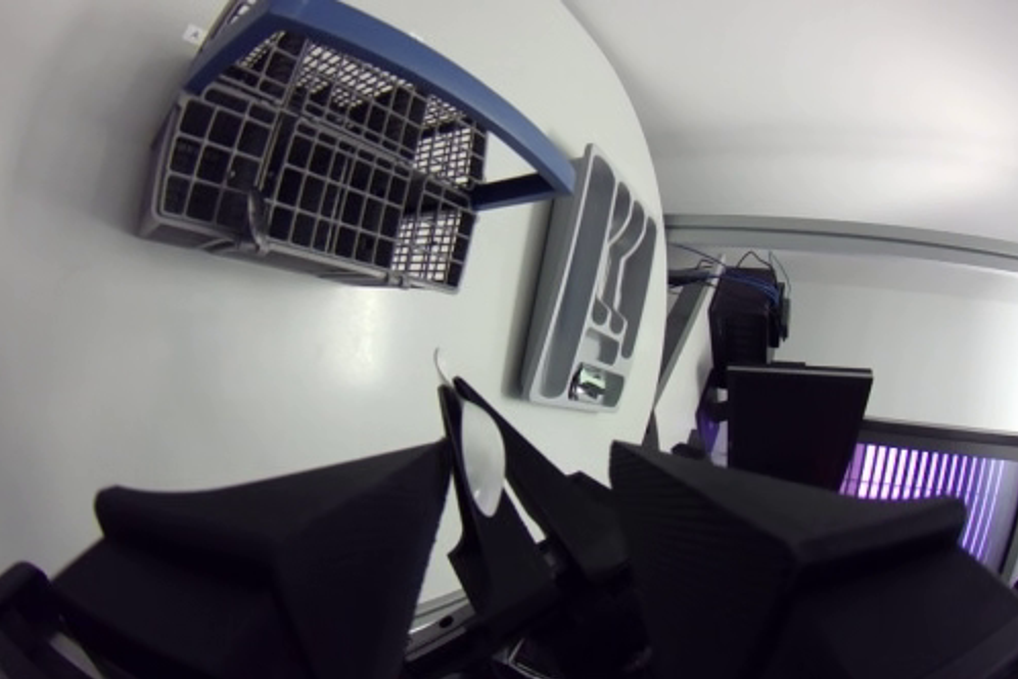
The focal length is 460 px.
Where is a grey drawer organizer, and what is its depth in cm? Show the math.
Pixel: (602, 236)
Opposite edges: (570, 406), (614, 173)
Size in pixels = √((614 - 570)² + (406 - 173)²) = 237 px
True size ≈ 35.6 cm
Depth = focal length × true size / size in pixels = 460 × 35.6 / 237 = 69.1 cm
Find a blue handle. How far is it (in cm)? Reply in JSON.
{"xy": [330, 21], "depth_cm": 12.8}
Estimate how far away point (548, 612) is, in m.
0.143
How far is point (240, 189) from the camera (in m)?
0.192
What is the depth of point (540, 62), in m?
0.579
